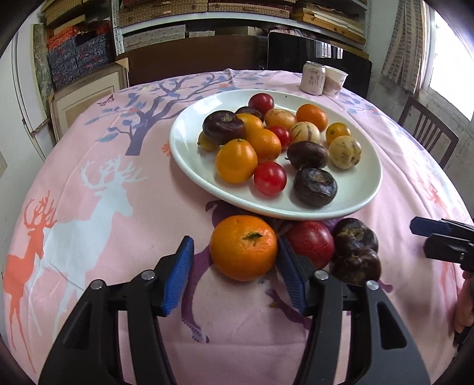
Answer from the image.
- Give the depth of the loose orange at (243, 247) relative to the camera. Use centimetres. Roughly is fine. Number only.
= 10
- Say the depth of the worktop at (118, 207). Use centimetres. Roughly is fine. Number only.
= 15
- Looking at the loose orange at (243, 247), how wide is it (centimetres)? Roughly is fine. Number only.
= 4
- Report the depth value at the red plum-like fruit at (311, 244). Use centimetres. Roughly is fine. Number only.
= 11
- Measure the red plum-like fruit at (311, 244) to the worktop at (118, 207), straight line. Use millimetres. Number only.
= 171
